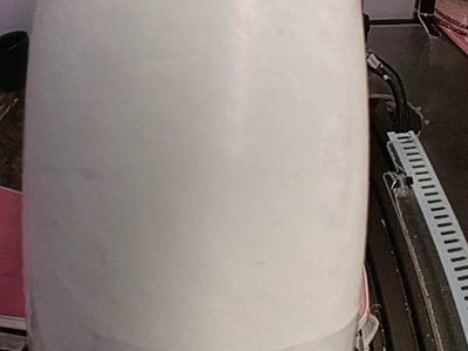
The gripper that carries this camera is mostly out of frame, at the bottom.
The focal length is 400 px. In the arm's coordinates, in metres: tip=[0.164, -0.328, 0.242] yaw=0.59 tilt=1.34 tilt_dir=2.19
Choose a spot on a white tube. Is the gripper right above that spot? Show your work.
White tube: pixel (198, 156)
Where the gripper would land: (186, 348)
Error right in the picture ≈ 0.009 m
Error up in the picture ≈ -0.006 m (as if seen from straight overhead; perspective puts the point's pixel above the landing spot)
Picture right, in the arm's axes = (cos(yaw), sin(yaw)) = (cos(0.59), sin(0.59)) = (0.831, 0.556)
Picture up, in the arm's axes = (-sin(yaw), cos(yaw)) = (-0.556, 0.831)
Move = error right * picture right + error up * picture up = 0.009 * (0.831, 0.556) + (-0.006) * (-0.556, 0.831) = (0.011, 0.000) m
New position = tip + move = (0.164, -0.328) + (0.011, 0.000) = (0.175, -0.328) m
Length of the move = sqrt(0.011^2 + 0.000^2) = 0.011 m
Lined up (within 0.02 m)? 0.011 < 0.02, so yes
